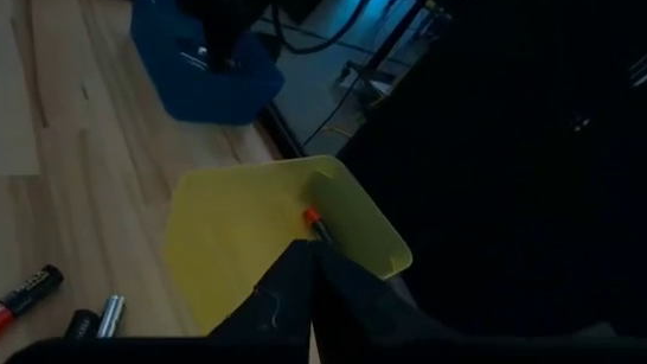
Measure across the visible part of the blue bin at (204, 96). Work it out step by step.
Real size: about 18.3 cm
Edges: (132, 19), (260, 108)
Size in the image = sqrt((260 - 132)^2 + (108 - 19)^2) = 156 px
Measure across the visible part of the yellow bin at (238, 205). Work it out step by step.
Real size: about 18.8 cm
Edges: (166, 263), (370, 200)
Size in the image = sqrt((370 - 166)^2 + (263 - 200)^2) = 214 px
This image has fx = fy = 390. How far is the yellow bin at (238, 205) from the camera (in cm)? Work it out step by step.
Depth = focal length * real size / size in the image = 390 * 18.8 / 214 = 34.3 cm
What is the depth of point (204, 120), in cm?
41.4
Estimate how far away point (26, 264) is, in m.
0.24
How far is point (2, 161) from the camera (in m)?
0.27
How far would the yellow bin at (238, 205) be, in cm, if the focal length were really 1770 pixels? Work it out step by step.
Depth = focal length * real size / size in the image = 1770 * 18.8 / 214 = 155.5 cm
